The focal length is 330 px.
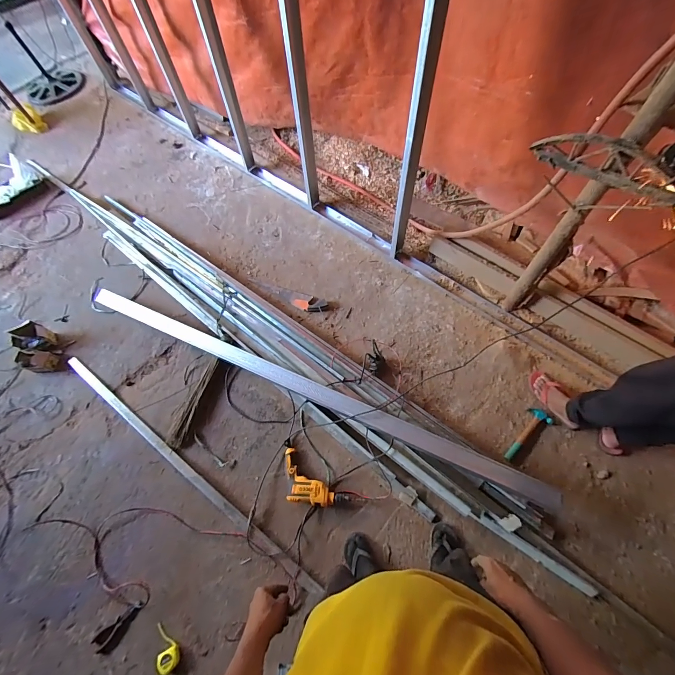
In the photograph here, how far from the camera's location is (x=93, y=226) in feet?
6.680

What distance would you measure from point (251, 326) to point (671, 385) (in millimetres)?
1556

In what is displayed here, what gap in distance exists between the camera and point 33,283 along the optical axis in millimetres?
1902

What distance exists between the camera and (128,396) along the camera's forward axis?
153.2 centimetres

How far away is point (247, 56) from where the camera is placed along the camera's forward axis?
1700 mm

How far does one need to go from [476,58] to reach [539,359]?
1.233m

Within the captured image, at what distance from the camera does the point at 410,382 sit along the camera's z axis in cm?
149.2

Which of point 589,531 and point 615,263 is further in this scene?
point 615,263

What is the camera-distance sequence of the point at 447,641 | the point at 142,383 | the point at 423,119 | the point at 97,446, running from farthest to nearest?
the point at 142,383 > the point at 97,446 > the point at 423,119 > the point at 447,641

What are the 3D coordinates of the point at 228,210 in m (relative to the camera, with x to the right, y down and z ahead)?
(-0.686, -0.797, 2.045)

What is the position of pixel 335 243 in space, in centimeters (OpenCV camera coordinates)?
(-1.1, -54.5, 188.2)

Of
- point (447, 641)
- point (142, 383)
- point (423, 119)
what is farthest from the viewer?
point (142, 383)

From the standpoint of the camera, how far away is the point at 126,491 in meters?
1.312

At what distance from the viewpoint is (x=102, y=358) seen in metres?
1.628

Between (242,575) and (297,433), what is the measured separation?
531 millimetres

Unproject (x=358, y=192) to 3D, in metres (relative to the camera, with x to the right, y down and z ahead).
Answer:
(0.130, -0.885, 1.993)

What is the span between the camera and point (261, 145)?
2201 millimetres

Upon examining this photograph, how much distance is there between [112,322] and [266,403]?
0.972 meters

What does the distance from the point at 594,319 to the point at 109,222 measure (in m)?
2.689

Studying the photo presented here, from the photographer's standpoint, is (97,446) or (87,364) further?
(87,364)

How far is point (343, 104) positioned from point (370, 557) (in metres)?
2.177

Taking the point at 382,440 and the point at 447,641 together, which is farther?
the point at 382,440

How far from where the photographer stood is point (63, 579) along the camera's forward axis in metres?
1.187
